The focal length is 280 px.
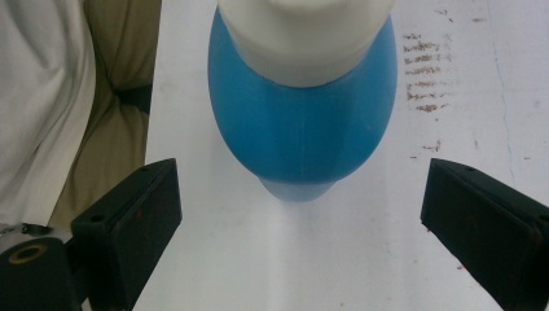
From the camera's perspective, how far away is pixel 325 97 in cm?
6.5

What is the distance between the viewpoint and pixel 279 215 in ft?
0.751

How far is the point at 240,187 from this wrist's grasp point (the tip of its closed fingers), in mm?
130

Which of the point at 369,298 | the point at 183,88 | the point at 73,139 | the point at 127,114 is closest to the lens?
the point at 369,298

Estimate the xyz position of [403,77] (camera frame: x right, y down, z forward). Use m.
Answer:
(0.111, -0.067, 0.242)

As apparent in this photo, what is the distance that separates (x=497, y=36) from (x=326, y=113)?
27.0cm

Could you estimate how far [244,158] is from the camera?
77 mm

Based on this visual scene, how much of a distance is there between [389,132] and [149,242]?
0.209 metres

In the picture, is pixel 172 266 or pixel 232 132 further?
pixel 172 266

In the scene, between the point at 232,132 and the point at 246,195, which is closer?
the point at 232,132

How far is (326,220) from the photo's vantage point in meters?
0.226

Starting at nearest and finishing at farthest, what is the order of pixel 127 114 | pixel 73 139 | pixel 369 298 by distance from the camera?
pixel 369 298 < pixel 73 139 < pixel 127 114

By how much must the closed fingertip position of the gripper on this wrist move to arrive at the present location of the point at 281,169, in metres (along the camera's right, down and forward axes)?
(-0.007, -0.003, -0.037)

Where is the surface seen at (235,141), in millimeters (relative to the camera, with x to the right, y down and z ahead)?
(-11, -3, 76)

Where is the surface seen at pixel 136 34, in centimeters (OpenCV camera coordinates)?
(-19.3, -16.9, 39.2)

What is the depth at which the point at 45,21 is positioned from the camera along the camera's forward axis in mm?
337

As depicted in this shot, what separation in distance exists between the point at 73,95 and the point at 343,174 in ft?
1.310

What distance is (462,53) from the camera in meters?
0.242

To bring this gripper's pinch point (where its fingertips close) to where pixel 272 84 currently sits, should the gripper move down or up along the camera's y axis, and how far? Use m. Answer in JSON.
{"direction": "up", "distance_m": 0.022}

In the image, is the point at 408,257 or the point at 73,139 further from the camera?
the point at 73,139

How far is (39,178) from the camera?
339 millimetres

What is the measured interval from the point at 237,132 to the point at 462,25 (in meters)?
0.270

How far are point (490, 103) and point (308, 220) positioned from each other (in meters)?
0.181

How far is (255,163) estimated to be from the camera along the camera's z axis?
0.077m

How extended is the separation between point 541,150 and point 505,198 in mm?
225

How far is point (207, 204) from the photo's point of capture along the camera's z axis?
0.769 ft

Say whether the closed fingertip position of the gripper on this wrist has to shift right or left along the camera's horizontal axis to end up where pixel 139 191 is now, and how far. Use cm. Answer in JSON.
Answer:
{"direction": "left", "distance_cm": 4.5}
